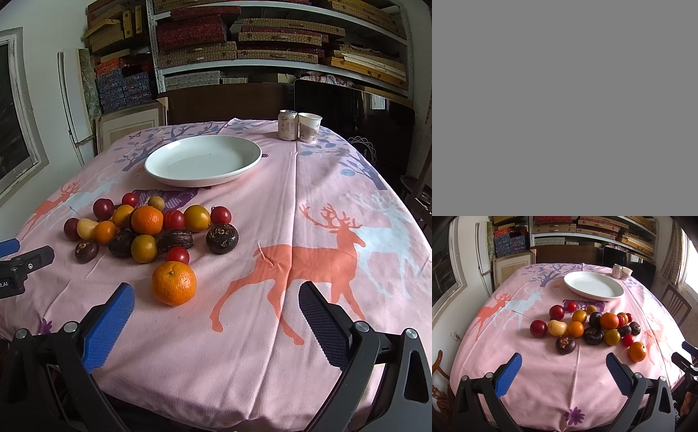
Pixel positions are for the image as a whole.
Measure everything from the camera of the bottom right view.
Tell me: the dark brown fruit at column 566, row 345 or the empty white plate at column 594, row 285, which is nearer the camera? dark brown fruit
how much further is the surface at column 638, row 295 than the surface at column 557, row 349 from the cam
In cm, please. 20.0
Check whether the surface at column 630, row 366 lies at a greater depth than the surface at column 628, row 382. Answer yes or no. yes
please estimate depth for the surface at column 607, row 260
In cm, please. 100.9
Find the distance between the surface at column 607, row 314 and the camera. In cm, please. 21.2
